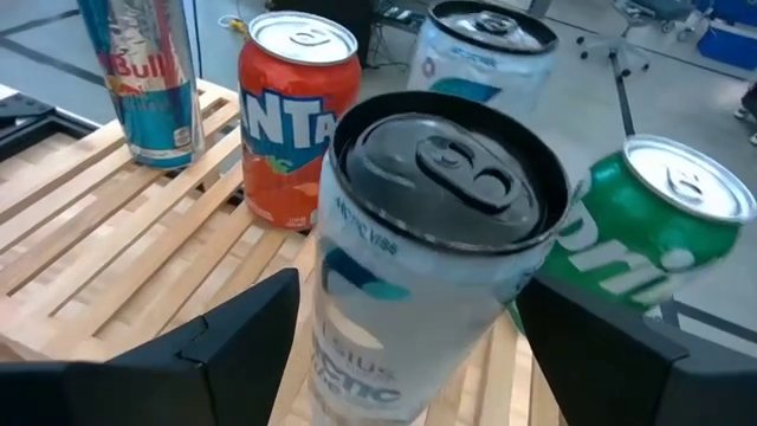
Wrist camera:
Question: Euclidean distance to the gripper's fingertips: which is larger, that of the slim Red Bull can @ (143, 82) or that of the pale dark-lidded can @ (480, 47)? Name the object.
Answer: slim Red Bull can

Question: In the picture, would the slim Red Bull can @ (143, 82) be moved right or left to get to the orange Fanta can @ (296, 118)?
Answer: right

Question: From the camera's view, does the green Sprite can @ (646, 231) sit to the right or to the left of the slim Red Bull can @ (143, 82)?
Answer: right

Question: Considering only vertical motion in the image, which direction moves the gripper toward the orange Fanta can @ (296, 118)?
Answer: up

Question: Determine whether the green Sprite can @ (646, 231) is down or up from the pale dark-lidded can @ (480, 47) in the image.
Answer: down

